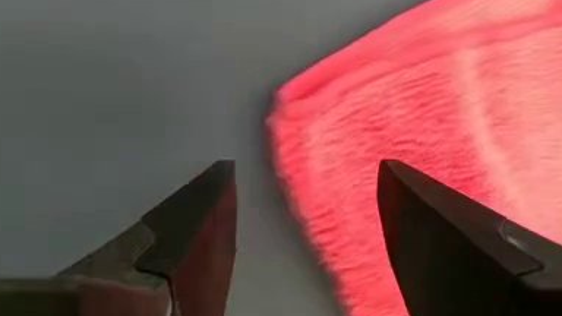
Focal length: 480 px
<question>Give the straight-line distance between the towel at <471, 94> and the tool tip. Round it. Don't use digits.</question>
<answer>Three inches</answer>
